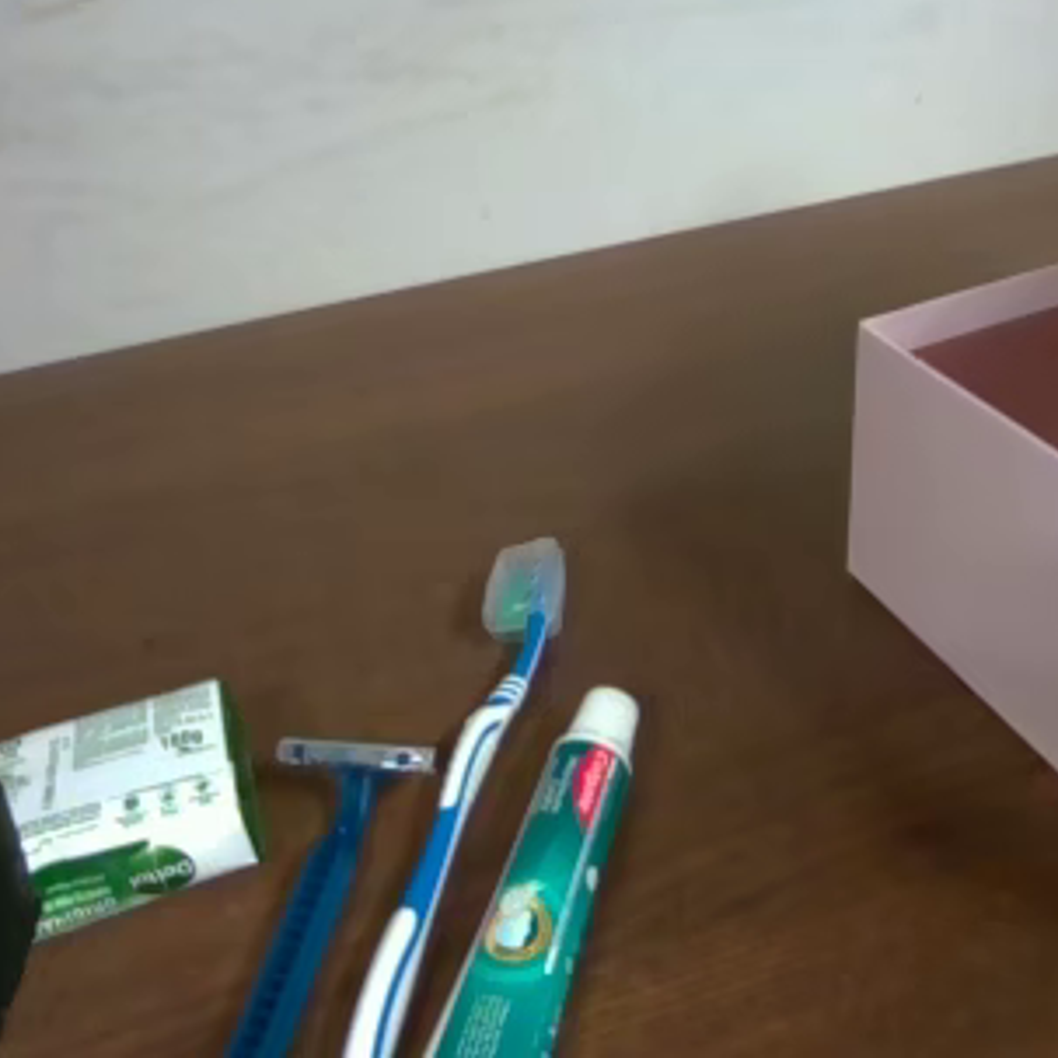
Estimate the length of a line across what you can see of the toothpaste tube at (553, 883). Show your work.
Real size ≈ 2.1 cm
Opposite edges: (508, 865), (592, 900)
Size in the image = √((592 - 508)² + (900 - 865)²) = 91 px
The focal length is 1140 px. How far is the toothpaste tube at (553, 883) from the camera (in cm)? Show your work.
Distance = focal length × real size / size in the image = 1140 × 2.1 / 91 = 26.3 cm
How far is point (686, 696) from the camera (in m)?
0.34
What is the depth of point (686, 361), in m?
0.52
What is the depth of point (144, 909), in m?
0.29
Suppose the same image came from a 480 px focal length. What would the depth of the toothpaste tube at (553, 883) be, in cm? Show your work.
Distance = focal length × real size / size in the image = 480 × 2.1 / 91 = 11.1 cm
